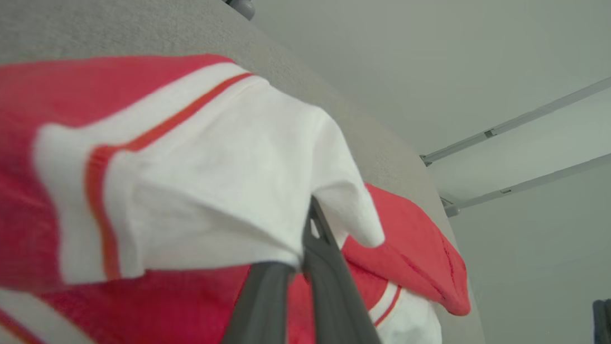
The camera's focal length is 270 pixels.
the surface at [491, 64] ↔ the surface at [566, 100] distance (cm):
40.1
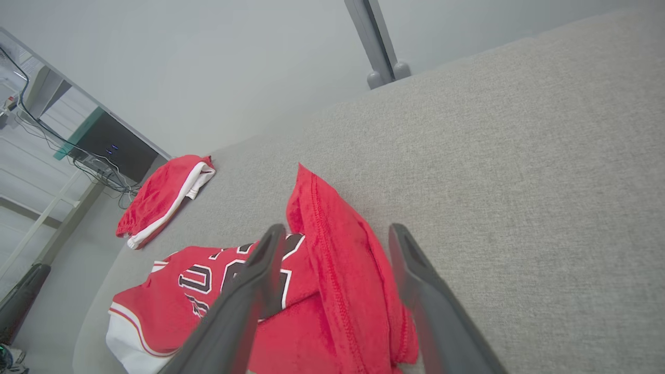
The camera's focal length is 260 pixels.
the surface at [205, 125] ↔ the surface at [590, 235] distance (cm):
104.8
